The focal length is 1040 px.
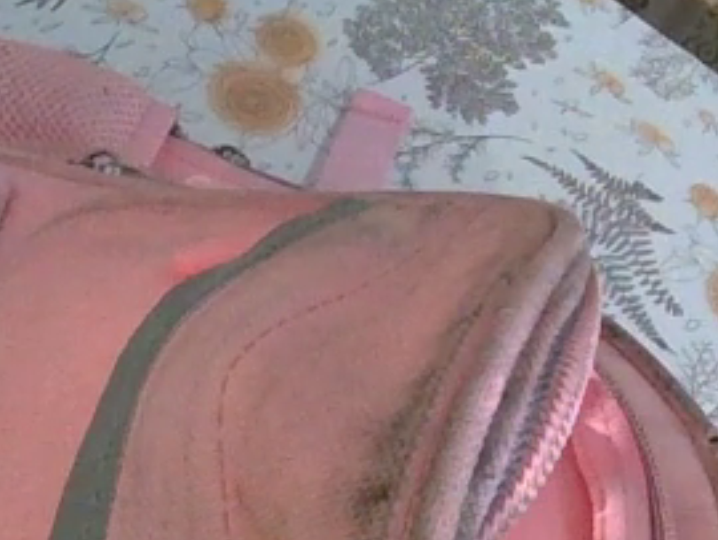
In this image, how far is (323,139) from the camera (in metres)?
0.45

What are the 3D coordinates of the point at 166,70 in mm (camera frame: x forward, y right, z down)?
(443, -81, -83)

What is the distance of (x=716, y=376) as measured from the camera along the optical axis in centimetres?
43.7

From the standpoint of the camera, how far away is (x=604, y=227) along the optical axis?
18.38 inches

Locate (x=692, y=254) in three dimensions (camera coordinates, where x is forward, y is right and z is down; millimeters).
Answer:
(475, 154, -7)

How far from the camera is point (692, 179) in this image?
503 millimetres

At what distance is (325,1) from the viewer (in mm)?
497

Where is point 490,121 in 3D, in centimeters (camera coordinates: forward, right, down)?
(48.4, 6.1, -6.9)

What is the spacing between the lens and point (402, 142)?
45.9 cm

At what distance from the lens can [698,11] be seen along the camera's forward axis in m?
0.62

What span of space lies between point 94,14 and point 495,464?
0.40 meters

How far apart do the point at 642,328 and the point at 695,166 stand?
11.2 centimetres

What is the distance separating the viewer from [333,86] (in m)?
0.47

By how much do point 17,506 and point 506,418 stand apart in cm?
13.5

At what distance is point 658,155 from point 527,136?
70 mm

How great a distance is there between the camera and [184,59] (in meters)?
0.45
